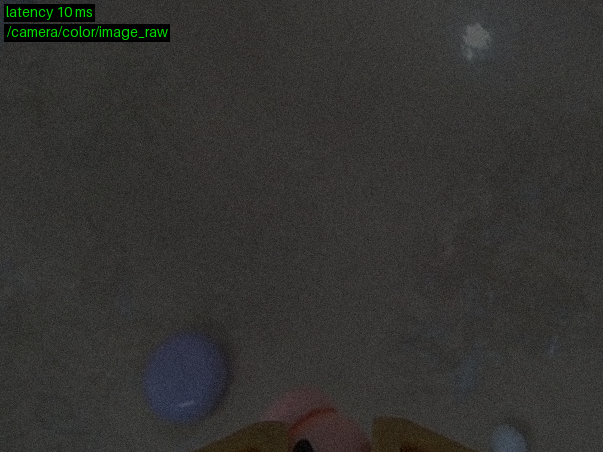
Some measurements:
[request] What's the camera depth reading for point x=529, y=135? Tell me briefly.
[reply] Roughly 0.332 m from the viewpoint.
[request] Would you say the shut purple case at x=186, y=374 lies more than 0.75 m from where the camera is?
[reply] no
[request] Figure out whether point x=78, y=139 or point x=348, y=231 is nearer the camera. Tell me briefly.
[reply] Closer: point x=348, y=231
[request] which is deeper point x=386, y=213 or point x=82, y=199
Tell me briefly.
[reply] Point x=82, y=199.
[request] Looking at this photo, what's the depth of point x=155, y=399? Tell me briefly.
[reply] It's 0.353 m away.
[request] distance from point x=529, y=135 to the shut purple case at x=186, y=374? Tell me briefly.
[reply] 0.225 m or so.
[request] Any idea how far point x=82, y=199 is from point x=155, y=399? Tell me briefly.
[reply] Around 0.186 m.
